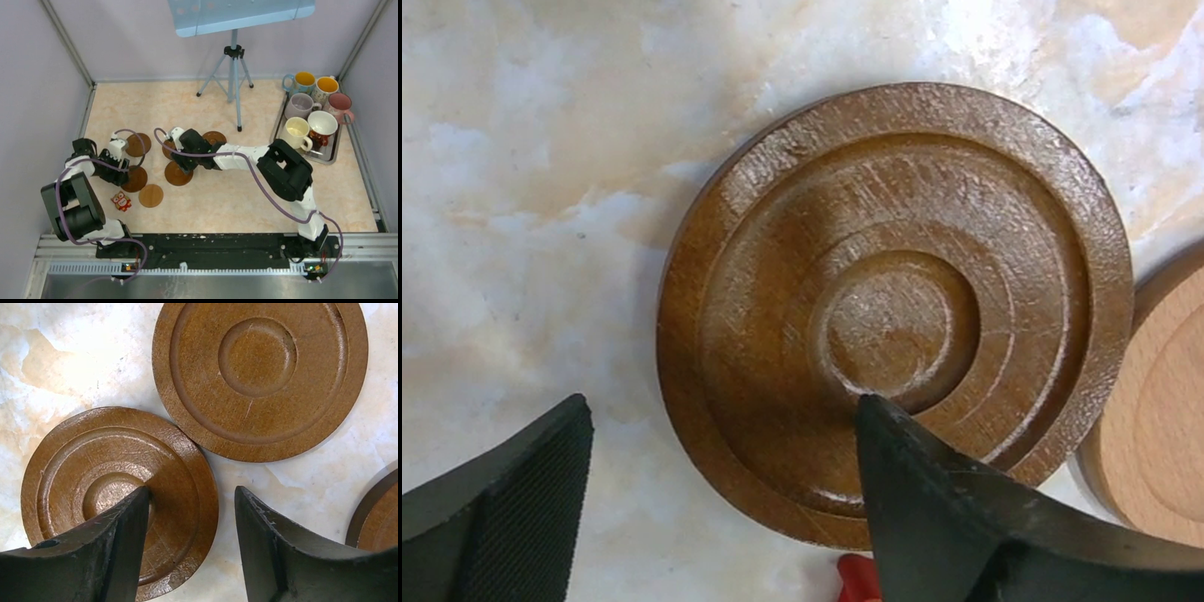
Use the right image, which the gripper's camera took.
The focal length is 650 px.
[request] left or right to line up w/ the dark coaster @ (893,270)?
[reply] Right
